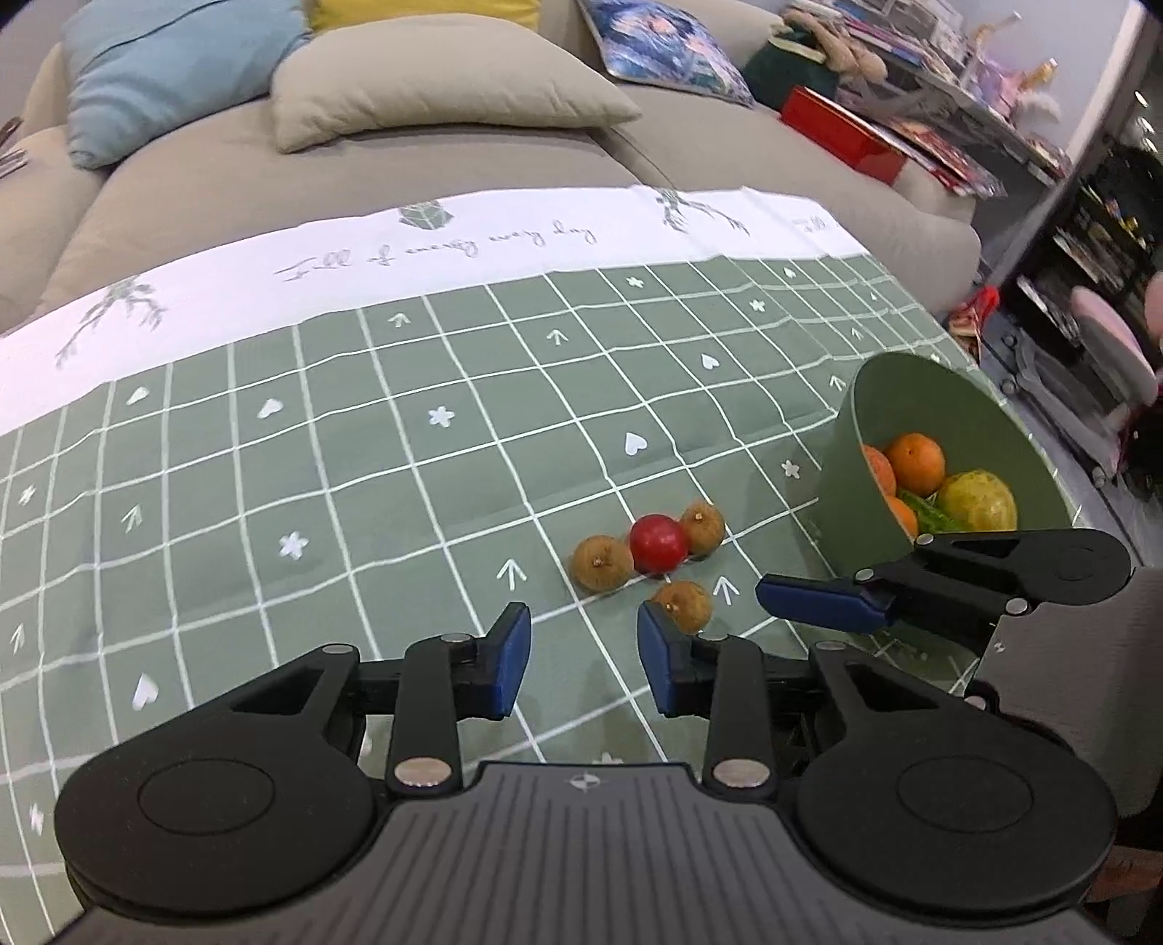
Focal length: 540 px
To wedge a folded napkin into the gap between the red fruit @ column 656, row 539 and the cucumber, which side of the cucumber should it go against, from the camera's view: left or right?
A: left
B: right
A
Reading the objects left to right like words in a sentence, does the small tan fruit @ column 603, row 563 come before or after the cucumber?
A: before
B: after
A
